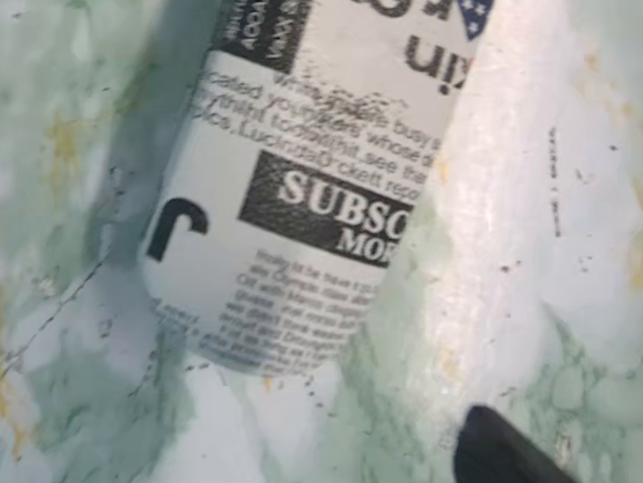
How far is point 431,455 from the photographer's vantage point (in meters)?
0.204

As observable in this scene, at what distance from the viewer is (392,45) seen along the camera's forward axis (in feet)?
0.476

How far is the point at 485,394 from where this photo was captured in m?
0.204

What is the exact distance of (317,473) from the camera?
0.199 metres

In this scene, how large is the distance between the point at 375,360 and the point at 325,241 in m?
0.056

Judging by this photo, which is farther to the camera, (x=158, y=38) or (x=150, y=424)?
(x=150, y=424)

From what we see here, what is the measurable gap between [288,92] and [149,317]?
79 mm

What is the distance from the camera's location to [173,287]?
0.470 feet

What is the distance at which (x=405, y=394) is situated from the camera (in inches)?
7.84

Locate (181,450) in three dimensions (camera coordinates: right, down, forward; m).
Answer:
(-0.041, 0.055, 0.190)

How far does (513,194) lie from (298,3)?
8.8 cm

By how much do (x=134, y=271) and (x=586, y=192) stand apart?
126 millimetres

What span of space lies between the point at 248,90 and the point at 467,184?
78 millimetres

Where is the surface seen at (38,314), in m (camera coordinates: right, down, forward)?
(-0.080, 0.021, 0.173)

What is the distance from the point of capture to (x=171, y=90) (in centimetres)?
16.9

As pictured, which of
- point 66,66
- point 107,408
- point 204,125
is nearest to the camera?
point 204,125

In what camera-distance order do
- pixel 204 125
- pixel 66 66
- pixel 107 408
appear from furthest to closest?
pixel 107 408, pixel 66 66, pixel 204 125

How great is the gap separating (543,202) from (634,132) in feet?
0.098

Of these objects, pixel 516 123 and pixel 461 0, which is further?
pixel 516 123

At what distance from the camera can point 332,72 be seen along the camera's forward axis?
0.140 meters

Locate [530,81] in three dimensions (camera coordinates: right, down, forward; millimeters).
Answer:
(55, -43, 189)

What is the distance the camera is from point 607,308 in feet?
0.676
